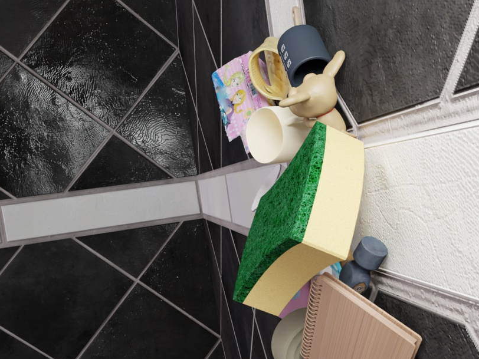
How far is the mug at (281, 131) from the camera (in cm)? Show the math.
Endpoints: (245, 130), (310, 130)
Actual size ≈ 11.3 cm
Apparent size = 310 − 245 = 65 px
Focal length ≈ 540 px
Distance = focal length × actual size / apparent size = 540 × 11.3 / 65 = 93.9 cm
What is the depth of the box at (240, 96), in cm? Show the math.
Endpoints: (227, 62), (249, 152)
Actual size ≈ 19.1 cm
Apparent size = √((249 − 227)² + (152 − 62)²) = 93 px
Distance = focal length × actual size / apparent size = 540 × 19.1 / 93 = 110.9 cm
